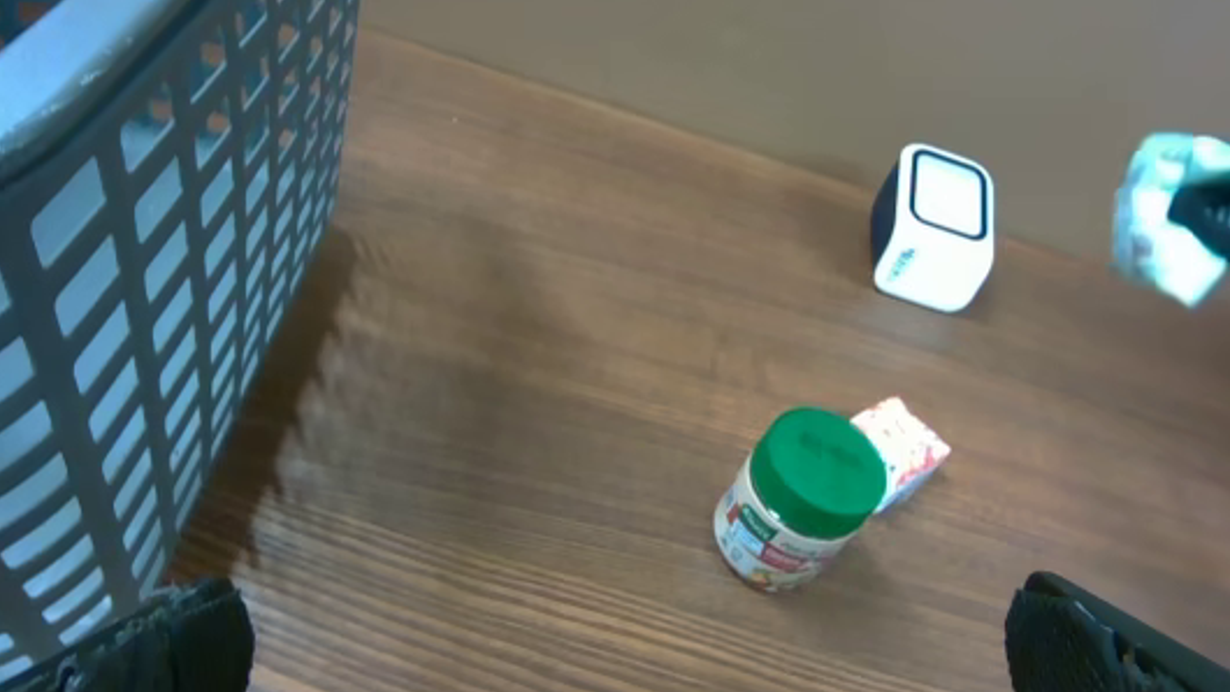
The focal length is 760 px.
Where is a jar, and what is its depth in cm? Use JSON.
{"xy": [804, 498], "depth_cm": 36.0}
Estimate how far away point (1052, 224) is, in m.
0.767
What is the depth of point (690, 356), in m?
0.529
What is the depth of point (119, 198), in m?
0.183
